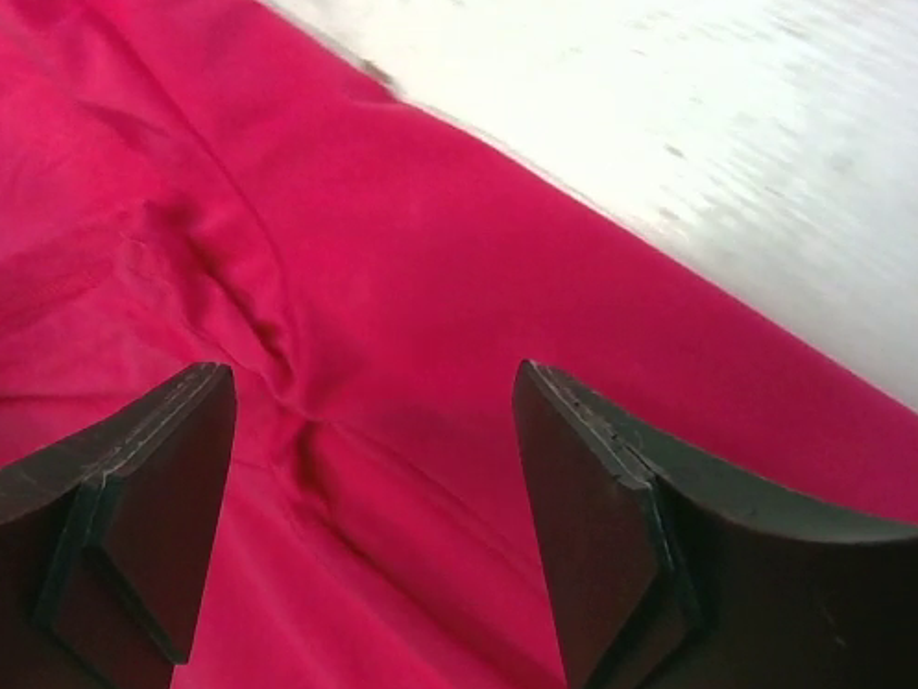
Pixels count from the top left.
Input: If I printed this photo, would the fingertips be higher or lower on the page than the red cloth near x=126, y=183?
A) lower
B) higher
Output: A) lower
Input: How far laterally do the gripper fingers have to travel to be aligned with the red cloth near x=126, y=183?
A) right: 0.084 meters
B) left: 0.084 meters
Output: B) left: 0.084 meters
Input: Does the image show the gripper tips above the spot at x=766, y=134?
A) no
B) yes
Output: A) no
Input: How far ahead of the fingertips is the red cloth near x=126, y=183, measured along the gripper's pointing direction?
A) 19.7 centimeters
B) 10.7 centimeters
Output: B) 10.7 centimeters
